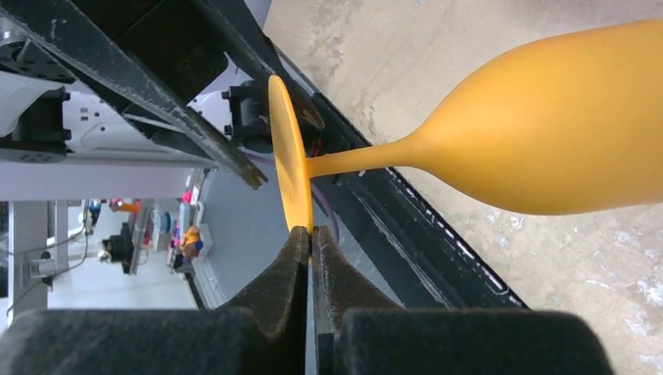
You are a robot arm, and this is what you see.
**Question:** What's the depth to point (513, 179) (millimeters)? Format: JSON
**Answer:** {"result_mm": 166}

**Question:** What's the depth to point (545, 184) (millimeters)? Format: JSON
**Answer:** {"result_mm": 165}

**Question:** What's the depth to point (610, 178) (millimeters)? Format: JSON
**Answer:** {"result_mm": 163}

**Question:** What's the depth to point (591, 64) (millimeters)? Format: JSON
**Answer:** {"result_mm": 156}

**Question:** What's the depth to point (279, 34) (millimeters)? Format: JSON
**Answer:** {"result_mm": 745}

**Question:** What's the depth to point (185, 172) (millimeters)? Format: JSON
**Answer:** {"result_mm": 1043}

